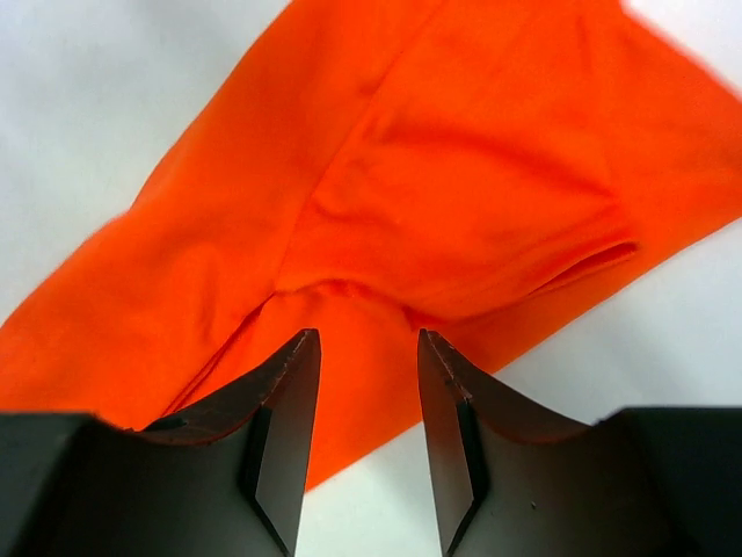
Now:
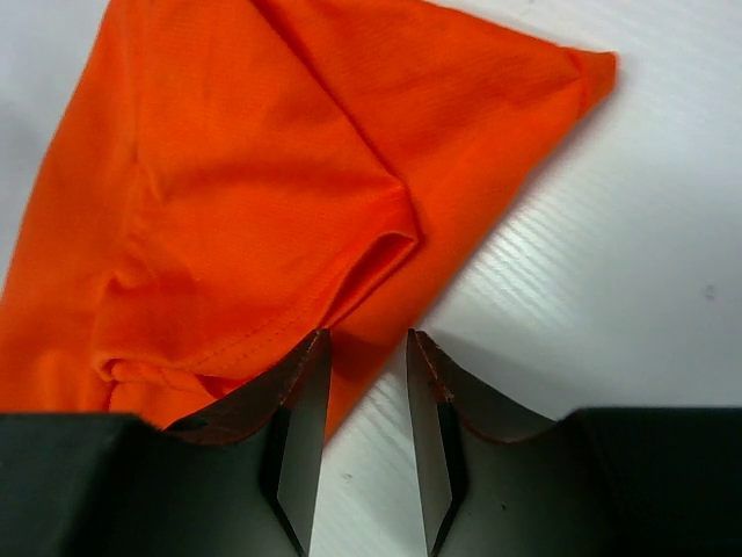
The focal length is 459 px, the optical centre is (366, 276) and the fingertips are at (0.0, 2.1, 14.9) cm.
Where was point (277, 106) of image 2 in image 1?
[556, 104]
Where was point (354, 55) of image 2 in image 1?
[631, 86]
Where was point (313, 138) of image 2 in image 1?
[571, 140]
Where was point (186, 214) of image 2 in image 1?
[408, 161]
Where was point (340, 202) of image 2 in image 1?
[559, 196]
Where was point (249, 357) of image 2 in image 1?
[461, 304]
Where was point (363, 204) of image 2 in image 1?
[581, 206]
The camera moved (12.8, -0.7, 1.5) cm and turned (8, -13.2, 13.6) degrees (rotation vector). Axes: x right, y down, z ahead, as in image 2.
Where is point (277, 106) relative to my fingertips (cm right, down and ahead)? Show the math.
In image 1: (556, 104)
Lens distortion: small
Corrected for the turn = (556, 104) rotated by (-8, 13.2, -13.6) degrees = (636, 103)
Parallax in x = 636 − 277 = 359 px
Pixels from centre = 636 − 366 = 270 px
Depth = (focal length × move right − pixels from centre × move ahead) / parallax = (459 × 12.8 − 270 × 1.5) / 359 = (5875.2 − 405) / 359 = 5470.2 / 359 = 15.2 cm
Right of the camera = (x − centre x) × depth / focal length = (277 − 366) × 15.2 / 459 = -2.9 cm
Down from the camera = (y − centre y) × depth / focal length = (106 − 276) × 15.2 / 459 = -5.6 cm
From the fingertips = (right, down, depth) − fingertips = (-2.9, -5.6, 15.2) − (0.0, 2.1, 14.9) = (-2.9, -7.7, 0.3) cm
Would the fingertips close on that exact spot? no
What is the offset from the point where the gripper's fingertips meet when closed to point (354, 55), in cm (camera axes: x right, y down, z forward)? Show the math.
In image 1: (631, 86)
Lens distortion: small
Corrected for the turn = (631, 86) rotated by (-8, 13.2, -13.6) degrees = (718, 58)
Parallax in x = 718 − 354 = 364 px
Pixels from centre = 718 − 366 = 352 px
Depth = (focal length × move right − pixels from centre × move ahead) / parallax = (459 × 12.8 − 352 × 1.5) / 364 = (5875.2 − 528) / 364 = 5347.2 / 364 = 14.7 cm
Right of the camera = (x − centre x) × depth / focal length = (354 − 366) × 14.7 / 459 = -0.4 cm
Down from the camera = (y − centre y) × depth / focal length = (55 − 276) × 14.7 / 459 = -7.1 cm
From the fingertips = (right, down, depth) − fingertips = (-0.4, -7.1, 14.7) − (0.0, 2.1, 14.9) = (-0.4, -9.2, -0.2) cm
Would the fingertips close on that exact spot? no
